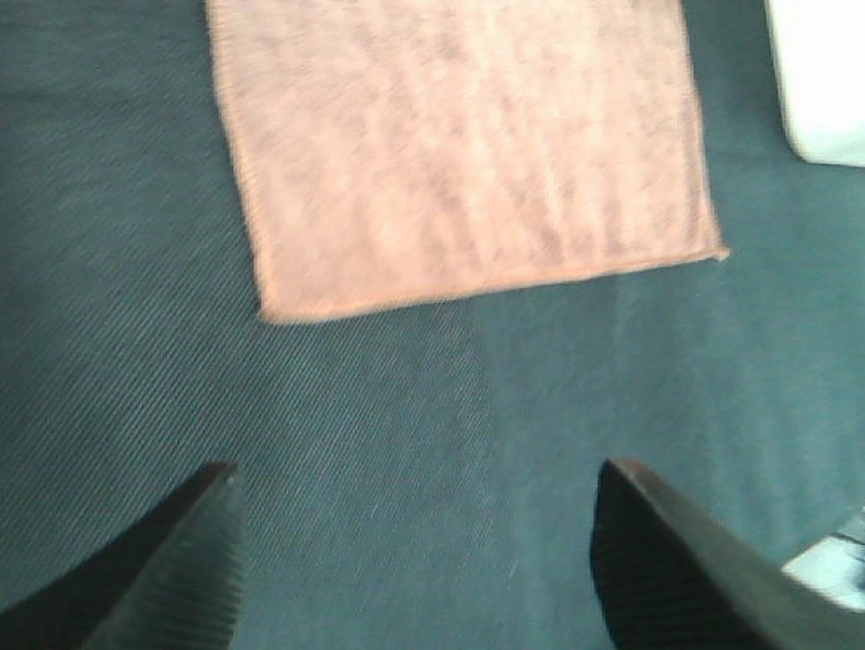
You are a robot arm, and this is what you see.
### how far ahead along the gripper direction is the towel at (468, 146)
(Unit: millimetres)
~251 millimetres

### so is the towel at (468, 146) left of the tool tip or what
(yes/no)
no

